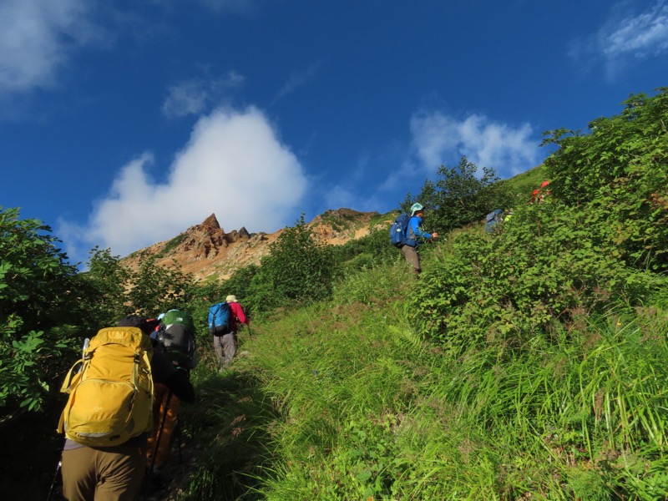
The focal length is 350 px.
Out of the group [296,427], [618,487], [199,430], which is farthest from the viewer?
[199,430]

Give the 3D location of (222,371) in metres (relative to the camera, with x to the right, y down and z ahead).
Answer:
(-2.07, 2.24, 6.43)

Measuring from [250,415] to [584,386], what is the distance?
11.7 feet

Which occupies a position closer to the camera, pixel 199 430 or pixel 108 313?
pixel 199 430

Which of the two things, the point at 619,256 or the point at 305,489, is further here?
the point at 619,256

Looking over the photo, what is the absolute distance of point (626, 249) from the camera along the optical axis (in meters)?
4.05

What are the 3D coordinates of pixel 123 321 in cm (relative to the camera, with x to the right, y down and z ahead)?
(-190, 64, 313)

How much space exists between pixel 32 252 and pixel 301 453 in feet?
12.4

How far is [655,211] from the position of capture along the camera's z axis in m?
3.62

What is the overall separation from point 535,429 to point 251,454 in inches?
110

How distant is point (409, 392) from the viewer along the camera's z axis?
3357 mm

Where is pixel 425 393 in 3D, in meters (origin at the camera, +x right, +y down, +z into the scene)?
(0.86, 1.35, 3.27)

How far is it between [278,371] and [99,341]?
8.86 feet

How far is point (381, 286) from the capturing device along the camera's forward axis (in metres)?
6.49

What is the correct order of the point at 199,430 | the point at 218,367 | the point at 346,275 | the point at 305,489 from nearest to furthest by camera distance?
1. the point at 305,489
2. the point at 199,430
3. the point at 218,367
4. the point at 346,275

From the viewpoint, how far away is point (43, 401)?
3318mm

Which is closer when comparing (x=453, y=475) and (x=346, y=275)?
(x=453, y=475)

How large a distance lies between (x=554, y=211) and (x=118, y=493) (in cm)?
510

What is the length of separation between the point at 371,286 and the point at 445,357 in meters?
3.24

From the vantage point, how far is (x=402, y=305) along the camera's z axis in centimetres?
507

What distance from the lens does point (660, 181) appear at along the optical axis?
143 inches

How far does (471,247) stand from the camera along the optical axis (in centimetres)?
398

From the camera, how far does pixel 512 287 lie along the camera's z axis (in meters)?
3.50
